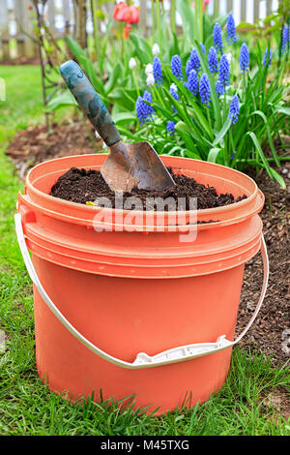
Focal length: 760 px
Depth-wise, the orange plastic bucket at <137, 289> or the garden trowel at <121, 154>: which comes first? Format: JSON
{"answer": "orange plastic bucket"}
The length of the bucket lip at <137, 211> is what, in millimetres? Format: JSON
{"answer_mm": 277}
From this photo, how wide is the garden trowel at <121, 154>, in millimetres? Format: JSON
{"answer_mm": 74}
the orange plastic bucket at <137, 289> broader than 210 millimeters
Format: JSON
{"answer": true}
